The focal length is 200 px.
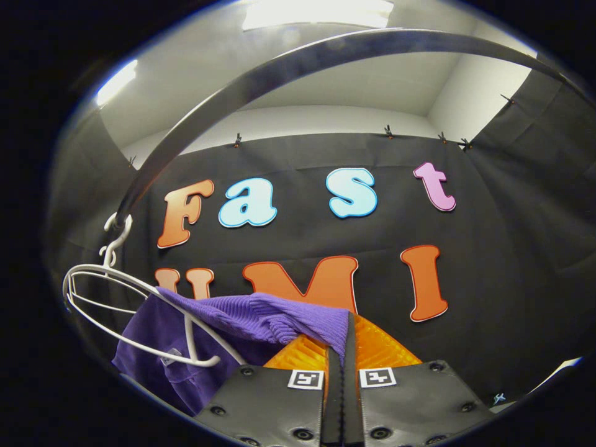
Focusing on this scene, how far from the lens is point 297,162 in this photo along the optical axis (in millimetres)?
854

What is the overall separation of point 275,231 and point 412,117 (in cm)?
223.8

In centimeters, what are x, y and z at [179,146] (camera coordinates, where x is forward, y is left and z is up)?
(10.8, 8.3, 5.7)

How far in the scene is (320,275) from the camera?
0.60m

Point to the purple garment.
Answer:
(237, 323)

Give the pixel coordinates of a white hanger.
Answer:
[125,298]

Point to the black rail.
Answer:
(287, 68)

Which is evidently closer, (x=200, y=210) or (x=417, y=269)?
(x=417, y=269)

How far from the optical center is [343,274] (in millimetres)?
596

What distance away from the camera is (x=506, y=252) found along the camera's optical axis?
1.807 ft

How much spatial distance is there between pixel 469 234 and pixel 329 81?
2018 mm

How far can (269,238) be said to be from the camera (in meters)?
0.68

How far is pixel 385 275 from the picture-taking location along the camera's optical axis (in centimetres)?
58.2

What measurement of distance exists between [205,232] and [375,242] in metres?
0.62

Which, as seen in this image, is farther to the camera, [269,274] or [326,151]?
[326,151]

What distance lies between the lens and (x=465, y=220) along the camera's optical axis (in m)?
0.66

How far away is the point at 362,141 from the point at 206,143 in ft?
3.25

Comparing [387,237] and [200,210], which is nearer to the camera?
[387,237]

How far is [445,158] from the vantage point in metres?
0.86

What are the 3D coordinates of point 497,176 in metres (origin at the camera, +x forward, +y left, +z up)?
(0.685, -1.141, 0.339)
